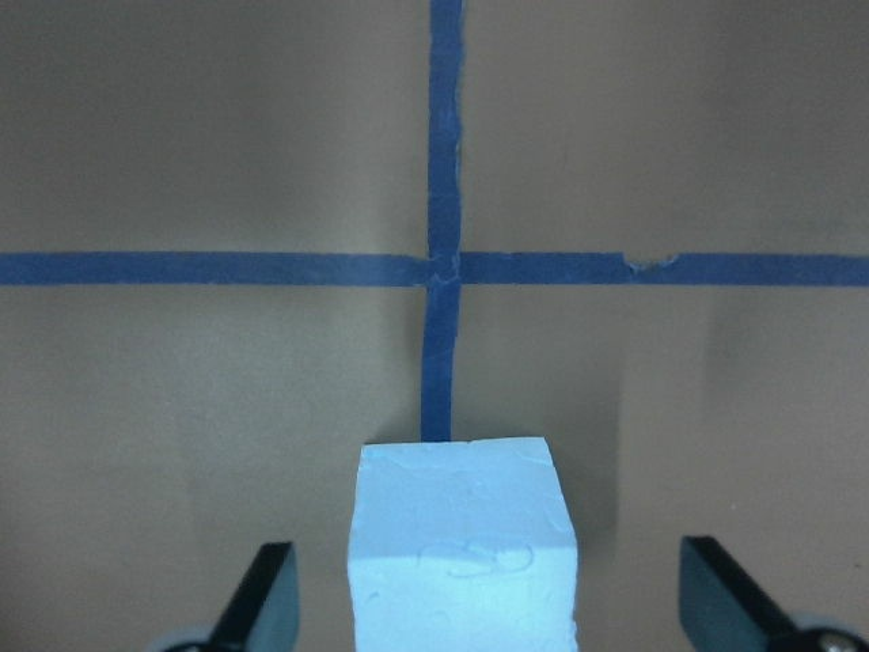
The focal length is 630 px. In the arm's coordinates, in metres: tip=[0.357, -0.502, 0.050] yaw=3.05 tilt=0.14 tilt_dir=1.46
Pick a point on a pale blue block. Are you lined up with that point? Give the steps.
Pale blue block: pixel (463, 560)
Where the gripper would land: (483, 553)
Error right in the picture ≈ -0.005 m
Error up in the picture ≈ 0.002 m
Picture right, in the arm's axes = (cos(yaw), sin(yaw)) = (cos(3.05), sin(3.05)) = (-0.996, 0.091)
Picture up, in the arm's axes = (-sin(yaw), cos(yaw)) = (-0.091, -0.996)
Move = error right × picture right + error up × picture up = -0.005 × (-0.996, 0.091) + 0.002 × (-0.091, -0.996) = (0.005, -0.002) m
Target = tip + move = (0.357, -0.502) + (0.005, -0.002) = (0.362, -0.504) m
Distance to move = √(0.005² + (-0.002)²) = 0.005 m
Lined up (within 0.02 m)? 0.005 < 0.02, so yes
